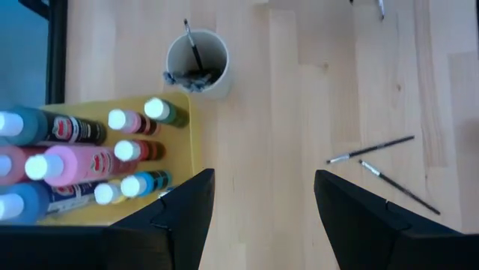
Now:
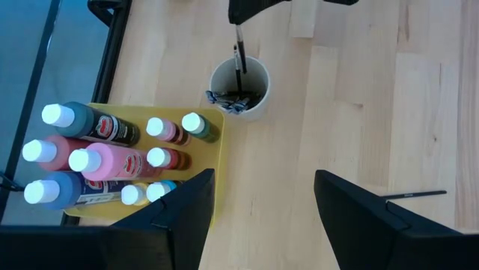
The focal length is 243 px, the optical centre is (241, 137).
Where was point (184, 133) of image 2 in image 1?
[151, 121]
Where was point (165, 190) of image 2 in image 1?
[140, 183]
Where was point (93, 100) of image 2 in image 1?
[47, 101]
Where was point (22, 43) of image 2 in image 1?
out of view
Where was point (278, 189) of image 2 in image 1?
[257, 162]
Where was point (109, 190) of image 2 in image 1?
[83, 194]
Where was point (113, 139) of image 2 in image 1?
[76, 141]
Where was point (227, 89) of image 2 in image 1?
[187, 68]
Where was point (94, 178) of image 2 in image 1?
[60, 184]
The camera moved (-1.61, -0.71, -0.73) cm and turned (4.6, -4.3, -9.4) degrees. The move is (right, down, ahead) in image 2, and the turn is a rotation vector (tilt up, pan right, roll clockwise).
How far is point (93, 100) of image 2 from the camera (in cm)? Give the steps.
Match in image 1: (47, 101)
Lens distortion: small
Without the rotation = (47, 101) rotated by (-4.6, 4.3, 9.4) degrees = (84, 94)
Disparity in x = 84 - 93 = -9 px, too small to triangulate
Estimated depth ≈ 46.5 cm
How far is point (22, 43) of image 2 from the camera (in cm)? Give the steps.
Match in image 1: out of view, so can't triangulate
Estimated depth ≈ 163.8 cm
